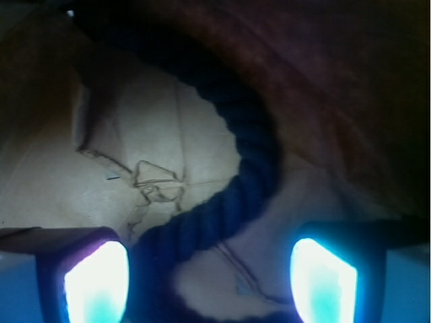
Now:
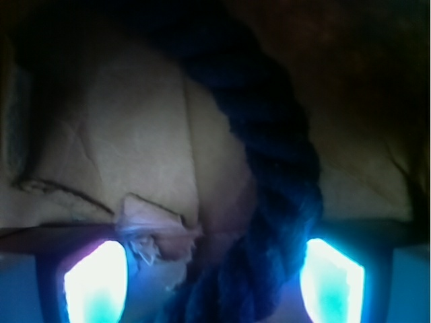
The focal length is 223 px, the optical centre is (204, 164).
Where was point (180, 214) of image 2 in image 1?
[172, 172]
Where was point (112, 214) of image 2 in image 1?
[131, 173]
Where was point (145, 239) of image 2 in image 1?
[151, 188]
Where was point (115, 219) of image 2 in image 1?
[133, 175]
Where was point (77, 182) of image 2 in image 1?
[111, 154]
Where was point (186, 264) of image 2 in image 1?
[176, 203]
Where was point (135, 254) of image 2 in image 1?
[145, 198]
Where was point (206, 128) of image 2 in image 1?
[189, 120]
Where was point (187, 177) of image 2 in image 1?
[177, 150]
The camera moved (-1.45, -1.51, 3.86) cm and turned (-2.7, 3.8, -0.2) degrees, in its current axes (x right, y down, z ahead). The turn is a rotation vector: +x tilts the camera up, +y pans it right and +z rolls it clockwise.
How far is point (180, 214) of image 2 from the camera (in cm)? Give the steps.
Same point in image 1: (172, 172)
Lens distortion: small
Without the rotation = (172, 172) rotated by (2.7, -3.8, 0.2) degrees = (157, 161)
Shift in y = 161 − 214 = -53 px
Pixels from centre = 161 − 164 = -3 px
Depth = (focal length × move down − pixels from centre × move ahead) ÷ shift = (223 × (-1.51) − (-3) × 3.86) ÷ (-53) = (-336.73 − (-11.58)) ÷ (-53) = -325.15 ÷ (-53) = 6.1 cm
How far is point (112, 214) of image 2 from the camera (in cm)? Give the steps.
Same point in image 1: (131, 173)
Lens distortion: small
Without the rotation = (131, 173) rotated by (2.7, -3.8, 0.2) degrees = (114, 162)
Shift in y = 162 − 214 = -52 px
Pixels from centre = 162 − 164 = -2 px
Depth = (focal length × move down − pixels from centre × move ahead) ÷ shift = (223 × (-1.51) − (-2) × 3.86) ÷ (-52) = (-336.73 − (-7.72)) ÷ (-52) = -329.01 ÷ (-52) = 6.3 cm
